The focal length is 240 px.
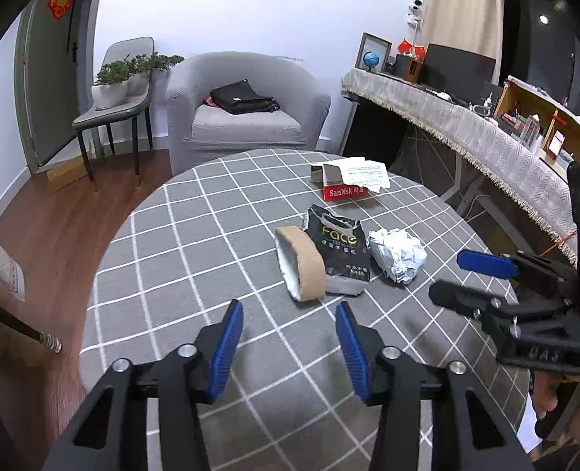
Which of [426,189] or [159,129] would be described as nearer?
[426,189]

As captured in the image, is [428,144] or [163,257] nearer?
[163,257]

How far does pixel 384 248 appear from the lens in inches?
7.09

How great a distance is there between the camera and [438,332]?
163 millimetres

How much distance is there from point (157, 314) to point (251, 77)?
1.417 m

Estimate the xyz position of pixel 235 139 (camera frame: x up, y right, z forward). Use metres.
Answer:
(0.401, -0.225, 0.919)

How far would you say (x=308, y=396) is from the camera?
0.389 ft

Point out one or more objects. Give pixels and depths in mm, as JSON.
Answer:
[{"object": "grey checked cloth", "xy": [183, 237], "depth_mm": 193}, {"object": "grey armchair", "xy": [245, 113], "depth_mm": 1002}, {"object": "paper sheet", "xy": [345, 191], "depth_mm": 281}, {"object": "cloth-covered sideboard", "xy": [464, 125], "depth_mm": 656}, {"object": "cardboard tape roll", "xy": [300, 264], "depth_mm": 153}, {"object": "crumpled white paper ball", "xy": [397, 254], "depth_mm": 182}]

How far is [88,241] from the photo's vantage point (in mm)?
748

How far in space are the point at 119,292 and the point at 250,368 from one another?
11.2cm

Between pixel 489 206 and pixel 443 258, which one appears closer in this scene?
pixel 443 258

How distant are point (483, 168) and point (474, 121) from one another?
0.189m

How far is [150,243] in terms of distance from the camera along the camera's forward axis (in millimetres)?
181

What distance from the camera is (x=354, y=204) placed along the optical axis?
27.9 centimetres

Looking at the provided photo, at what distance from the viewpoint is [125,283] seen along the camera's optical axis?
14.7cm

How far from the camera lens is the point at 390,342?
153 mm

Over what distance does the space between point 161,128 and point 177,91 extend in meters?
0.763

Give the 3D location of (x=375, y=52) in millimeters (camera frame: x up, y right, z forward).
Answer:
(1291, 596, 1212)
